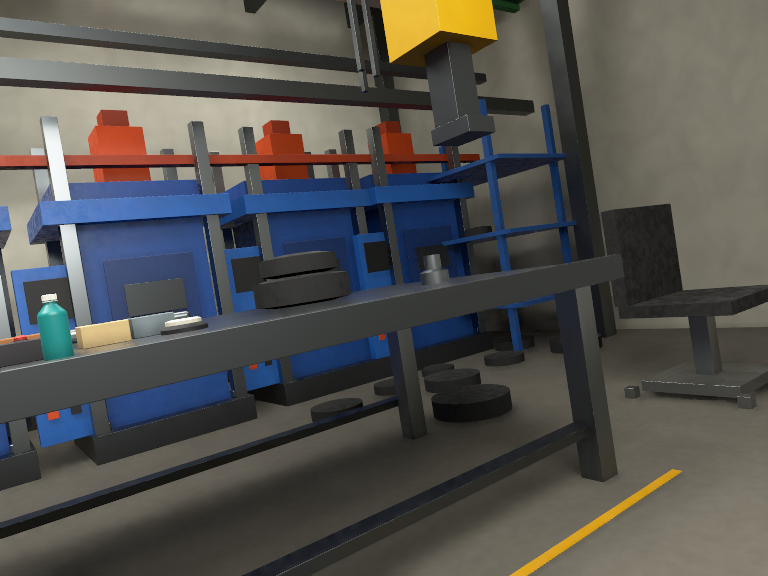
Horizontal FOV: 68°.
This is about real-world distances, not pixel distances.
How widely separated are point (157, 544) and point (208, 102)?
5420 millimetres

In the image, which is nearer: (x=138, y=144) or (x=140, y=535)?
(x=140, y=535)

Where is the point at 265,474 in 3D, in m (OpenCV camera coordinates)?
(-0.608, 0.957, 2.950)

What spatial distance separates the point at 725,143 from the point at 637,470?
3.658 m

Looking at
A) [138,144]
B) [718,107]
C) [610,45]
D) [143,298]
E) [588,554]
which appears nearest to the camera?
[588,554]

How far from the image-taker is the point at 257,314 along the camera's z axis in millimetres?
2061

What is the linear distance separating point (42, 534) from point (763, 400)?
3502 mm

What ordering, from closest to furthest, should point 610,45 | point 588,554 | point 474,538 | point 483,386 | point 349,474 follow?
1. point 588,554
2. point 474,538
3. point 349,474
4. point 483,386
5. point 610,45

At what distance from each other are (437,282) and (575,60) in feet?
13.426

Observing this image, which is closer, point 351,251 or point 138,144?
point 138,144

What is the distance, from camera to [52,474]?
3.611 meters

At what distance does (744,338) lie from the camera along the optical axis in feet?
14.518

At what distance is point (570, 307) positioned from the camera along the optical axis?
2217 mm

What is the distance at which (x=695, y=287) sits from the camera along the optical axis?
5.140 metres

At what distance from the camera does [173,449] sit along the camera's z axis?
12.345ft

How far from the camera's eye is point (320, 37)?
7.521 m

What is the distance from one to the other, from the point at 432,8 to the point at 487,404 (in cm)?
207.2

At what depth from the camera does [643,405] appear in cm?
311.5

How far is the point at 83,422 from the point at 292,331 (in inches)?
120.13

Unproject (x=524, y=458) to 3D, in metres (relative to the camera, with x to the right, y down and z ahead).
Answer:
(0.489, 0.594, 2.000)

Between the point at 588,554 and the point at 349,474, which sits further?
the point at 349,474

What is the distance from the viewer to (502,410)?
3.324 m

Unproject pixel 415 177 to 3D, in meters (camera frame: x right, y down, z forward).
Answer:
(0.309, -1.084, 5.639)
